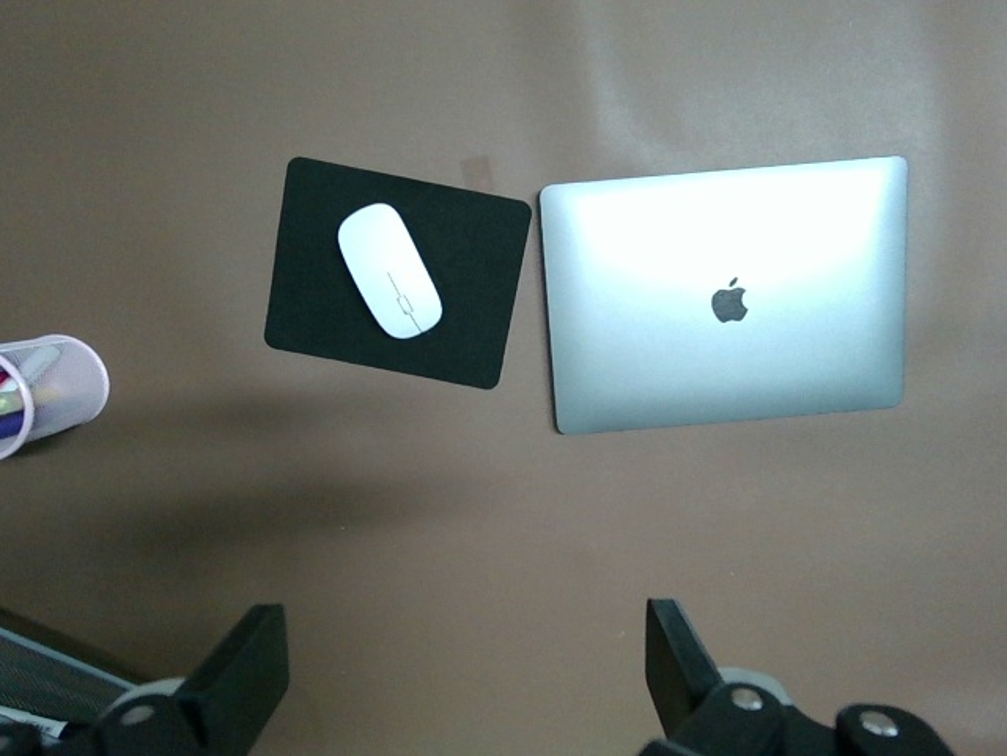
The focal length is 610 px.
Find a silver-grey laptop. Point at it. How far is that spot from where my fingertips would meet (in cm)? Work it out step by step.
Where the fingertips would meet: pixel (470, 615), depth ≈ 16.4 cm
Silver-grey laptop: pixel (721, 295), depth ≈ 51.3 cm
Forward = object depth − fingertip depth = 51.3 − 16.4 = 34.9 cm
Right of the fingertips ≈ 19.0 cm
Down from the fingertips ≈ -13.8 cm
Distance = √(forward² + right² + down²) = √(34.9² + 19.0² + (-13.8)²) = 42.1 cm
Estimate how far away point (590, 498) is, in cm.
55.0
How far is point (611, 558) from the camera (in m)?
0.560
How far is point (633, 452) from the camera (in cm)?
54.3
